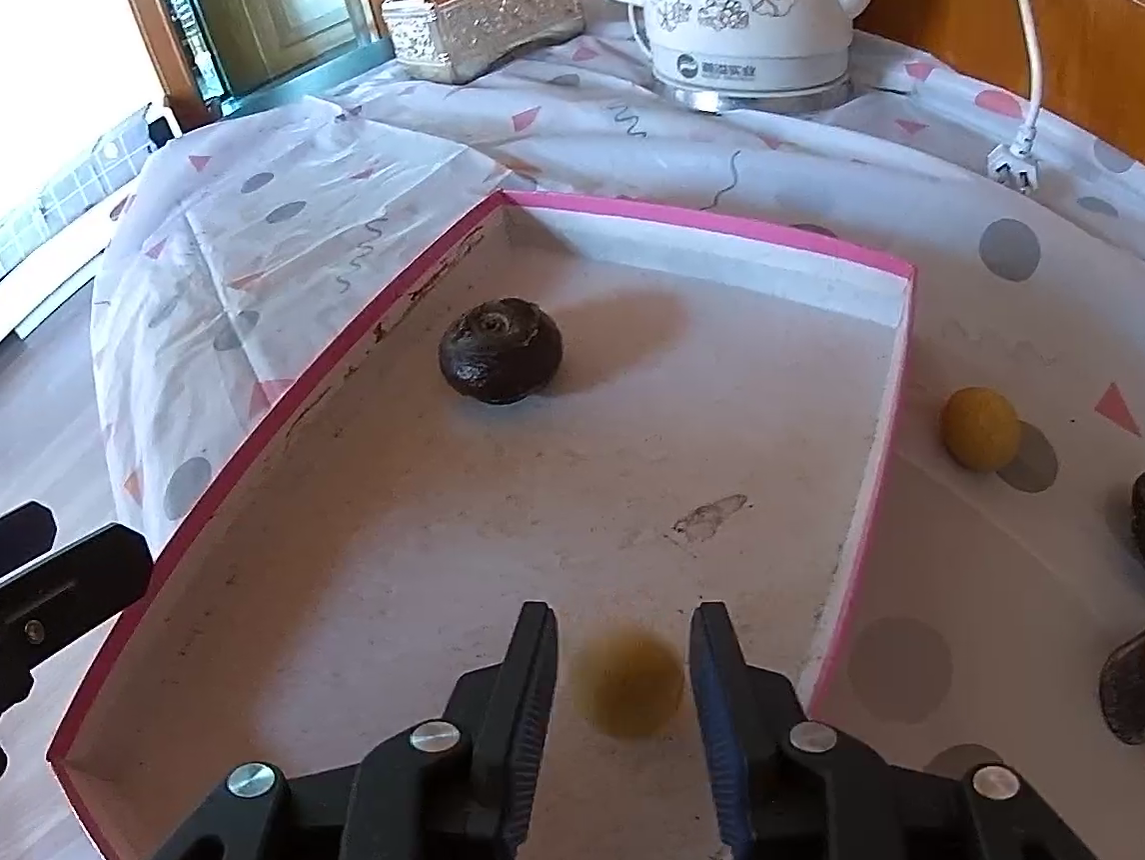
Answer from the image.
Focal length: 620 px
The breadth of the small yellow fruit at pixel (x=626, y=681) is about 26 millimetres.
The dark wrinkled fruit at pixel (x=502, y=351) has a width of 44 millimetres.
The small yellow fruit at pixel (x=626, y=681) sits 136 millimetres from the camera.
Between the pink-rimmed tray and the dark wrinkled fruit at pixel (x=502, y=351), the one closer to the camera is the pink-rimmed tray.
